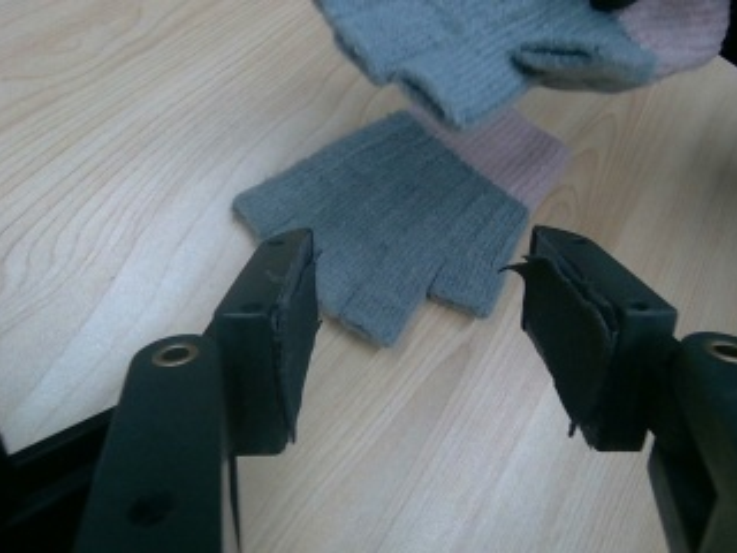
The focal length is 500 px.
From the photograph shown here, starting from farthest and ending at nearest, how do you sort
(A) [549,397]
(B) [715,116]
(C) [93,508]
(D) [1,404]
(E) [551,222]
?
(B) [715,116] → (E) [551,222] → (A) [549,397] → (D) [1,404] → (C) [93,508]

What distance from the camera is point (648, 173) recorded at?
293 millimetres

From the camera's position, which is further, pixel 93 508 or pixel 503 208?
pixel 503 208

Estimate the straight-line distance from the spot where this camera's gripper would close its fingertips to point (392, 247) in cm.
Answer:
11.3

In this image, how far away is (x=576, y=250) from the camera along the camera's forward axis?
95mm

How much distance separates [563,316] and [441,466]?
12.2 centimetres

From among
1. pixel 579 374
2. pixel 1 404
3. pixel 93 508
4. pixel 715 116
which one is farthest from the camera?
pixel 715 116

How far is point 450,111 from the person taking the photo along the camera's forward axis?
133mm

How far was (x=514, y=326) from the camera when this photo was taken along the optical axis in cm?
22.7

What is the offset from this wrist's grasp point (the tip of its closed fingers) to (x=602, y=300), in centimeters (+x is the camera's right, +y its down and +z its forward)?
(2.8, 0.8, -2.9)

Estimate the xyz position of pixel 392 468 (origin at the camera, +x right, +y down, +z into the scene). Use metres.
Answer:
(0.009, 0.072, 0.188)

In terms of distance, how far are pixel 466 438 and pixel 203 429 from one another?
0.157m

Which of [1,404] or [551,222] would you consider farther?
[551,222]

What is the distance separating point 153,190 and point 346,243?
0.281 ft

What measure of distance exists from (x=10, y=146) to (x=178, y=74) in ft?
0.261

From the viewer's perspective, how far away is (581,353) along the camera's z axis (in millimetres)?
83

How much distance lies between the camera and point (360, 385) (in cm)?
19.9

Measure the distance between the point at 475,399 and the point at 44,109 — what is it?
0.225 m

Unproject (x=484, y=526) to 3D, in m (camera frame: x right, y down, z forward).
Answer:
(0.044, 0.094, 0.185)

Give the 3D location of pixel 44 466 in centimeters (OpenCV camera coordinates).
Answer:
(-4.2, 2.5, 6.7)

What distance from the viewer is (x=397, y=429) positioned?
194 mm

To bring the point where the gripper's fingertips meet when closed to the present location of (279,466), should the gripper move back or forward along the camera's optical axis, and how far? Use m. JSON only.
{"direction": "forward", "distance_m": 0.072}

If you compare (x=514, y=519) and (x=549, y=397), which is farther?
(x=549, y=397)

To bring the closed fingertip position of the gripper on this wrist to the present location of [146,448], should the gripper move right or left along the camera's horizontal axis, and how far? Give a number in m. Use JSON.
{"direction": "left", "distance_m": 0.035}

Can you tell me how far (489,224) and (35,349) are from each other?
19.1cm

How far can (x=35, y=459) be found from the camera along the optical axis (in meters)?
0.067

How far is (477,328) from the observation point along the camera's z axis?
0.728ft
